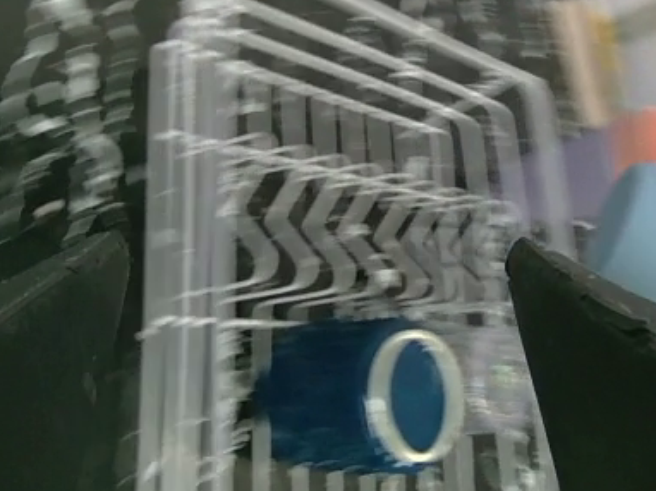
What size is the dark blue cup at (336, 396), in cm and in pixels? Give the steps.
True size: about 12.5 cm
Edge pixels: (255, 396), (462, 396)
Size in the image = 462 - 255 = 207 px
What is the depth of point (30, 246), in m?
0.358
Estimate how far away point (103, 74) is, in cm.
41.3
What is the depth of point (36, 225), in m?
0.362
